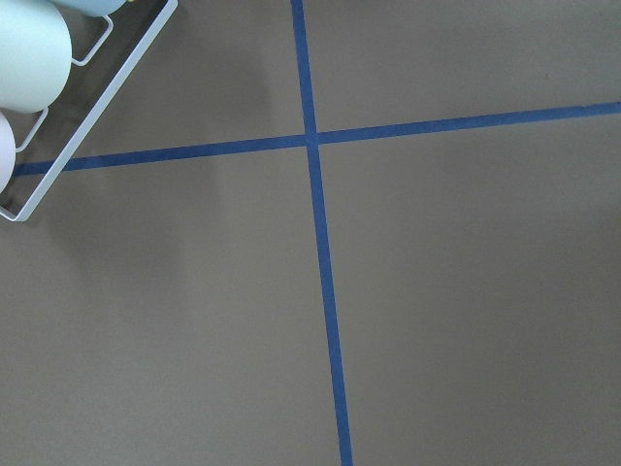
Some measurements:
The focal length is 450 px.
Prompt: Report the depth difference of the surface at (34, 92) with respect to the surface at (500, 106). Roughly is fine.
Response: -10cm

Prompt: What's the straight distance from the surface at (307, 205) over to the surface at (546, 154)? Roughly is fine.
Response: 21cm

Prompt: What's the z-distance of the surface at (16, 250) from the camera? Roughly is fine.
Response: 38cm

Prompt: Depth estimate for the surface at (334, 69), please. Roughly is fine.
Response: 38cm

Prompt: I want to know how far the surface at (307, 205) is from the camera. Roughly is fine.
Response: 38cm

